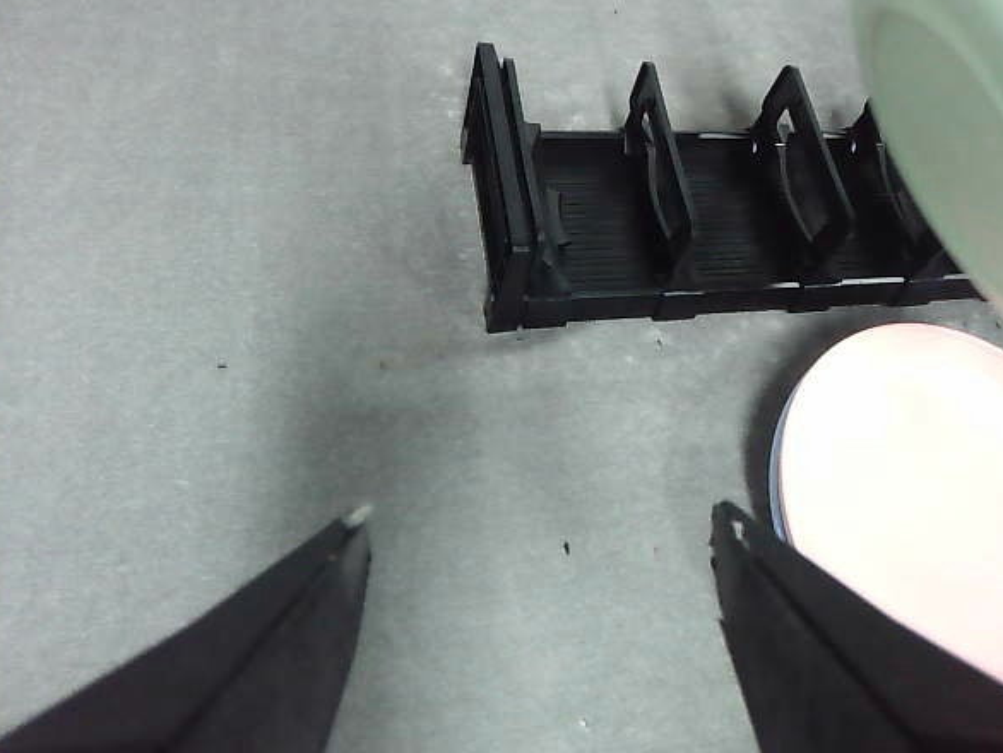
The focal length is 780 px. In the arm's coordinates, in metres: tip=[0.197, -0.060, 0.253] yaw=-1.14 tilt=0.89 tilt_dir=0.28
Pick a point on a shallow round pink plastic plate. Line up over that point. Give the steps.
Shallow round pink plastic plate: pixel (925, 483)
Going straight down, the gripper lands at: (444, 692)
Gap right in the image ≈ 0.238 m
Gap up in the image ≈ 0.101 m
Image right, in the arm's axes = (cos(yaw), sin(yaw)) = (cos(-1.14), sin(-1.14)) = (0.418, -0.909)
Image up, in the arm's axes = (-sin(yaw), cos(yaw)) = (0.909, 0.418)
Move = gap right × image right + gap up × image up = 0.238 × (0.418, -0.909) + 0.101 × (0.909, 0.418) = (0.191, -0.174) m
Target = tip + move = (0.197, -0.060) + (0.191, -0.174) = (0.388, -0.234) m
Distance to move = √(0.191² + (-0.174)²) = 0.258 m
Lined up before the move (within 0.02 m)? 0.258 ≥ 0.02, so no
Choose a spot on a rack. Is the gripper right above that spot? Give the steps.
Rack: pixel (654, 221)
Going straight down, the gripper lands at: (444, 692)
Gap right in the image ≈ 0.097 m
Gap up in the image ≈ 0.232 m
Image right, in the arm's axes = (cos(yaw), sin(yaw)) = (cos(-1.14), sin(-1.14)) = (0.418, -0.909)
Image up, in the arm's axes = (-sin(yaw), cos(yaw)) = (0.909, 0.418)
Move = gap right × image right + gap up × image up = 0.097 × (0.418, -0.909) + 0.232 × (0.909, 0.418) = (0.251, 0.009) m
Target = tip + move = (0.197, -0.060) + (0.251, 0.009) = (0.448, -0.051) m
Distance to move = √(0.251² + 0.009²) = 0.251 m
Lined up (within 0.02 m)? 0.251 ≥ 0.02, so no
